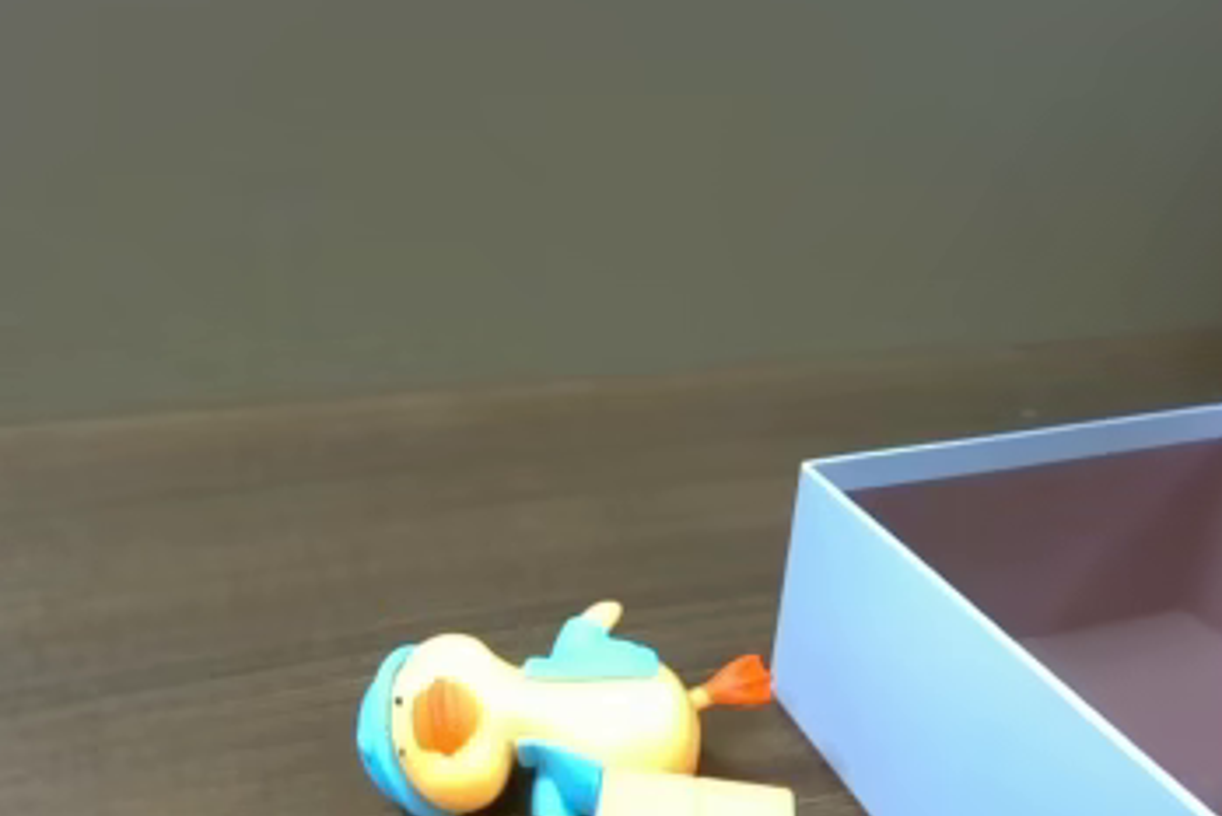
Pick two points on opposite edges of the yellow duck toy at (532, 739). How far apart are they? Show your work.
Physical span ≈ 12.2 cm
Endpoints: (371, 772), (769, 693)
Span in the image = √((769 - 371)² + (772 - 693)²) = 406 px
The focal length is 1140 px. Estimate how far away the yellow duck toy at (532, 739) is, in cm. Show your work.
Distance from the camera = focal length × physical span / span in the image = 1140 × 12.2 / 406 = 34.3 cm
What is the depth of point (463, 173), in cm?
58.6
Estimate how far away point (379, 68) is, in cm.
55.2
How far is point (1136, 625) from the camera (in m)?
0.448
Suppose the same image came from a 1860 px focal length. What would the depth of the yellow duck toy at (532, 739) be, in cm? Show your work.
Distance from the camera = focal length × physical span / span in the image = 1860 × 12.2 / 406 = 55.9 cm
